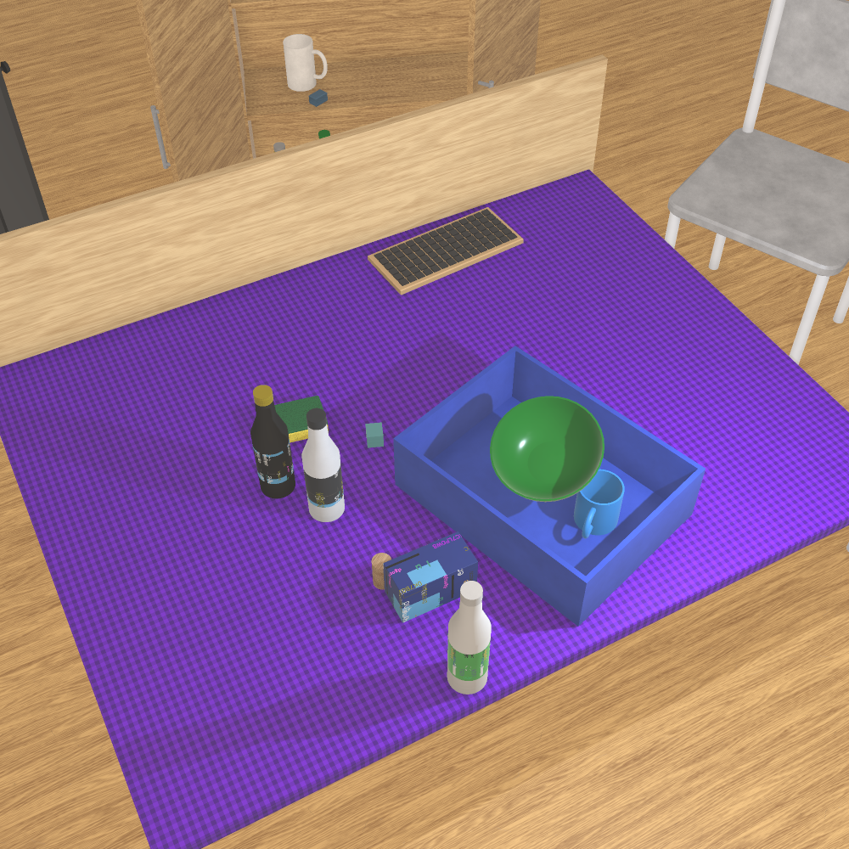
Taking depth into account, the block at pixel (374,435) and the bottle at pixel (469,642) are 0.51m apart.
In this image, the depth of the block at pixel (374,435) is roughly 1.91m.
The spot at (458,549) appears at a camera distance of 1.68m.
The depth at the bottle at pixel (469,642) is 1.50m.
The keyboard at pixel (444,250) lies at a distance from the spot at (788,14) of about 1.07m.
From where the picture was taken, the keyboard at pixel (444,250) is about 2.26m away.
The camera sees the spot at (479,402) at a depth of 1.92m.
